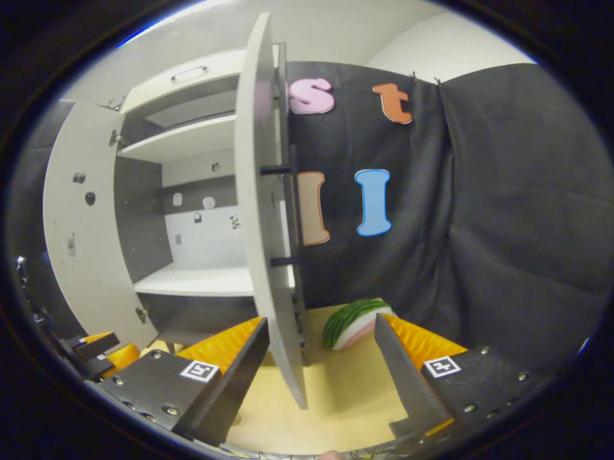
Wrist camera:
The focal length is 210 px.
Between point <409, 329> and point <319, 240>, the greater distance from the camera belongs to point <319, 240>.
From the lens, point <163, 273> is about 56.5 centimeters away.
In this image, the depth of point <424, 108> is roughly 71.2 centimeters.
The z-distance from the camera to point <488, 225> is 59.3 centimeters.
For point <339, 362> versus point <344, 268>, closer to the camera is point <339, 362>.
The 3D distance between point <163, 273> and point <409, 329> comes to 73.5 centimeters.
